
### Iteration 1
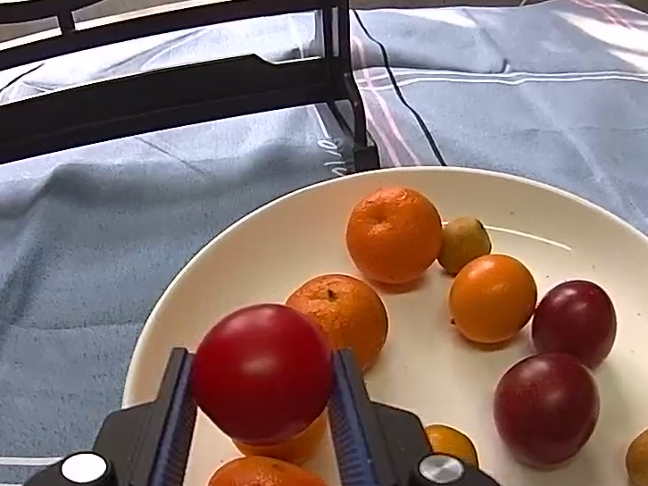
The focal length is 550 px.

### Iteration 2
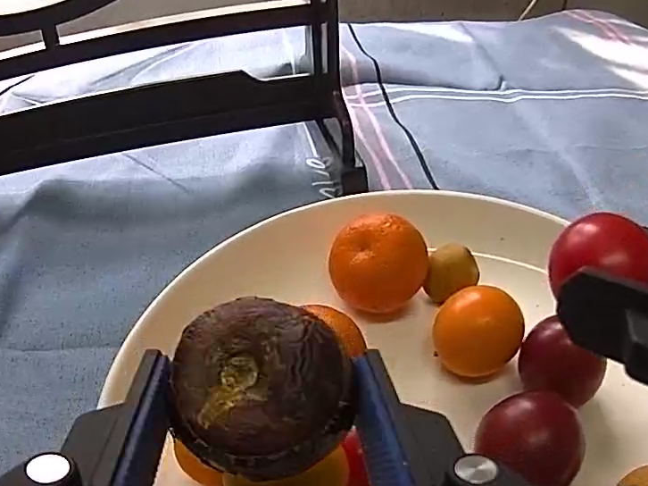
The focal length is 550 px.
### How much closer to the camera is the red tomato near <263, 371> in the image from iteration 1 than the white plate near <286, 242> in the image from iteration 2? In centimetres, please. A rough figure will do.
16 cm

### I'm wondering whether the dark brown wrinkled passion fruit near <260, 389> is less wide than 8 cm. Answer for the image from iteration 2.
yep

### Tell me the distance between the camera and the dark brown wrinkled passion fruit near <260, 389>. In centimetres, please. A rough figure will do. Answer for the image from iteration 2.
10 cm

